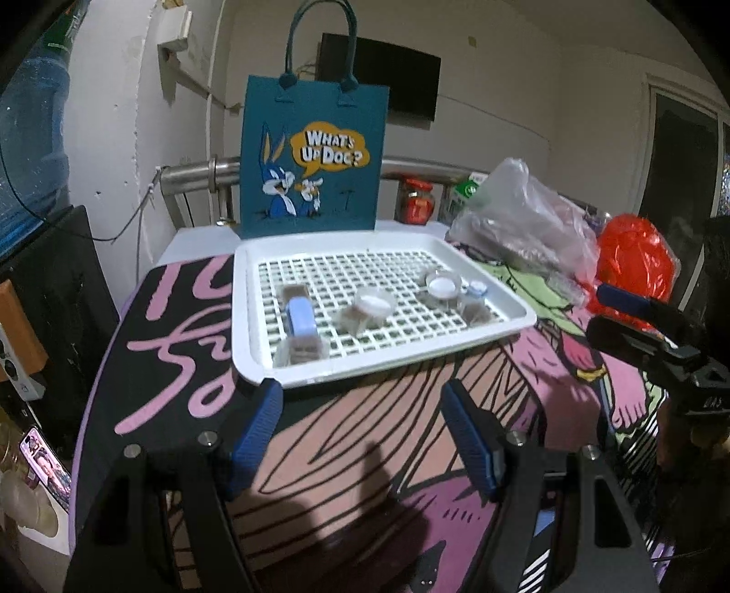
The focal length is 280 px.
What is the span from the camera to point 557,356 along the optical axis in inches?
10.82

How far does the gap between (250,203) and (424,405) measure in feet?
1.371

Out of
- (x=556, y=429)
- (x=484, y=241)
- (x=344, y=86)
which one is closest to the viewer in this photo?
(x=556, y=429)

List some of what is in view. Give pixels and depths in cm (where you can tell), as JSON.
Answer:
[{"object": "clear plastic bag", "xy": [525, 219]}, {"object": "white slotted tray", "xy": [256, 292], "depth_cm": 29.9}, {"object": "red bag", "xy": [637, 260]}, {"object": "teal cartoon tote bag", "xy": [313, 158], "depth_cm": 43.9}]

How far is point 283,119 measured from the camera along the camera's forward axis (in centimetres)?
38.2

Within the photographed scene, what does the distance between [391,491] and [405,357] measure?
9.9cm

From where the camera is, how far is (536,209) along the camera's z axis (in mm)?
413

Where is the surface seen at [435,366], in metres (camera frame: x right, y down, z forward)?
(0.069, 0.055, 0.252)

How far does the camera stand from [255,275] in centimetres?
33.0

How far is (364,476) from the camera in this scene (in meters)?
0.160

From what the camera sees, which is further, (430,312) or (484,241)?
(484,241)

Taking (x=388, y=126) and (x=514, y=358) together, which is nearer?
(x=514, y=358)

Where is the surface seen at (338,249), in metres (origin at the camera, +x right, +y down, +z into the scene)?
(-0.034, -0.086, 0.404)

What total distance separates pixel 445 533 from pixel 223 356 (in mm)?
226

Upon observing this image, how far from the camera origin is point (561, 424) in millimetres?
195

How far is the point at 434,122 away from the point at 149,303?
6.238 feet

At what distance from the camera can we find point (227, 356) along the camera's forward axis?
0.757 ft

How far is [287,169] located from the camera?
43.4 cm
